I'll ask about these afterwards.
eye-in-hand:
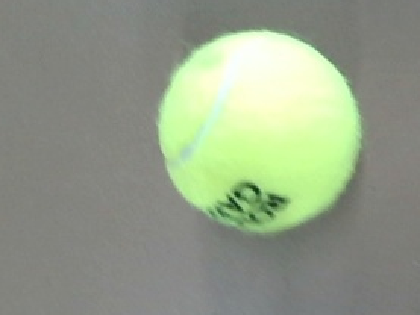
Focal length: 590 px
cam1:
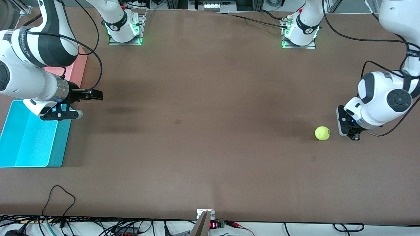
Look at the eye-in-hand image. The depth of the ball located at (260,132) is 17.3 cm.
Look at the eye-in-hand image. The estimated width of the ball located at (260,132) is 6.5 cm.
